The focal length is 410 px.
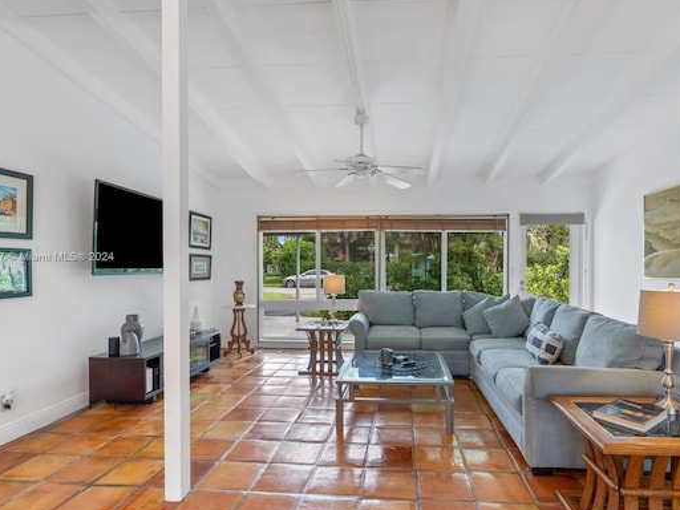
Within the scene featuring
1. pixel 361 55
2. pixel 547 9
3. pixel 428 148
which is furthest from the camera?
pixel 428 148

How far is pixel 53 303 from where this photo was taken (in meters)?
3.45

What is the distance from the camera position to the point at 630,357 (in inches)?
91.1

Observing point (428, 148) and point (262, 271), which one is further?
point (262, 271)

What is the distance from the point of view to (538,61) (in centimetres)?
306

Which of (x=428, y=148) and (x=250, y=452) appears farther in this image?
(x=428, y=148)

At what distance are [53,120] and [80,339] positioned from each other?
1.83m

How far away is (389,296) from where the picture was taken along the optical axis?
524 centimetres

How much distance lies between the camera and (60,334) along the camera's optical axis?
11.5 ft

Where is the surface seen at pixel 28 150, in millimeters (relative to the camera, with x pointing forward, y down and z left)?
(3218, -775, 2305)

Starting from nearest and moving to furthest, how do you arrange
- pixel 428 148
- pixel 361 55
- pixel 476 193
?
pixel 361 55 < pixel 428 148 < pixel 476 193

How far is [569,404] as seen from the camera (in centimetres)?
205

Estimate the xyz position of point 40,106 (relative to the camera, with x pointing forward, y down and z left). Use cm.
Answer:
(330, -113, 228)

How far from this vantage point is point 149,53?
3.23m

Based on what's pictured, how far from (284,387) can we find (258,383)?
0.34m

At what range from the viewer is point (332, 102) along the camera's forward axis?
3.85 metres

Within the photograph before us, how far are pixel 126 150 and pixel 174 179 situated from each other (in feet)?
8.03

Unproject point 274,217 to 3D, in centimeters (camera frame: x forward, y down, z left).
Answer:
(627, -57, 98)

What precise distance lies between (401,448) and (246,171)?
4146mm

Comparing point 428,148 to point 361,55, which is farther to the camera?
point 428,148

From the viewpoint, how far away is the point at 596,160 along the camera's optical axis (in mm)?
4963

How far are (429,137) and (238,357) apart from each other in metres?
3.75

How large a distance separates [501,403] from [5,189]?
3.89m
